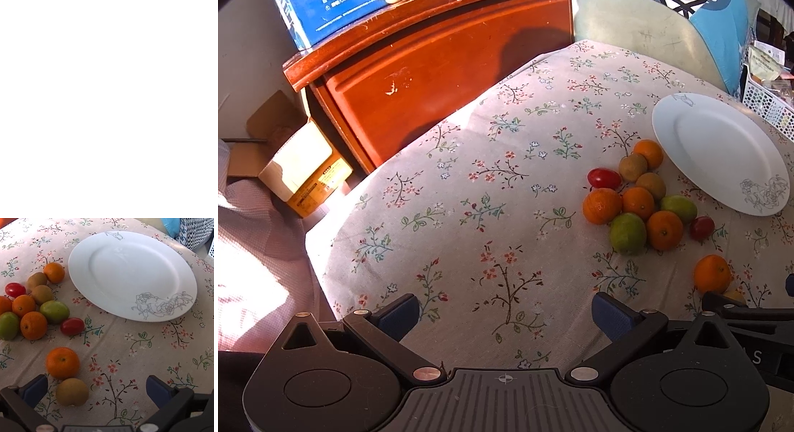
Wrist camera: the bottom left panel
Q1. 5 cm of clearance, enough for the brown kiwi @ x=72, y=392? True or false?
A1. true

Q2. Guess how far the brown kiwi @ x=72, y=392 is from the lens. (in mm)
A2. Close to 148 mm.

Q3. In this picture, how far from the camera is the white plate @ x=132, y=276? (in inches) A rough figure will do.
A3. 10 in or so.

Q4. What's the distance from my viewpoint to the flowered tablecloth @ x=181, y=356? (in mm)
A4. It's about 198 mm away.

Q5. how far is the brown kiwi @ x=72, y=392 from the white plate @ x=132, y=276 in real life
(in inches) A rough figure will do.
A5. Around 7 in.

